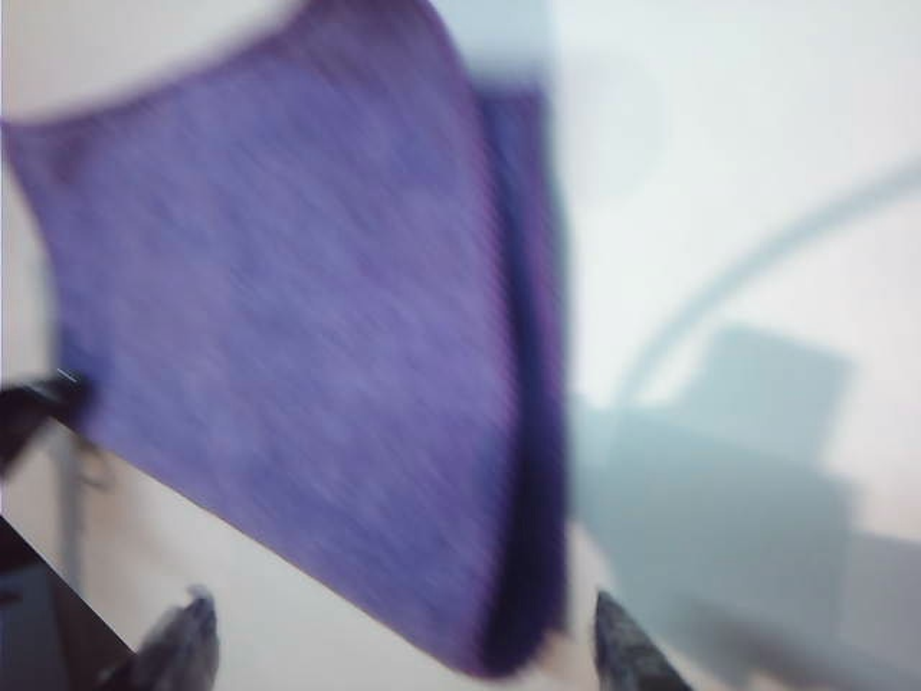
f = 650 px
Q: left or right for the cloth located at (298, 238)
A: left
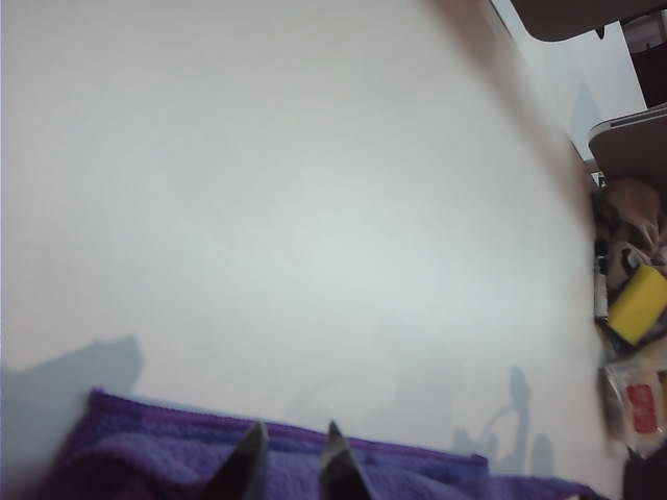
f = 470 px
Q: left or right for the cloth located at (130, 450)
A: left
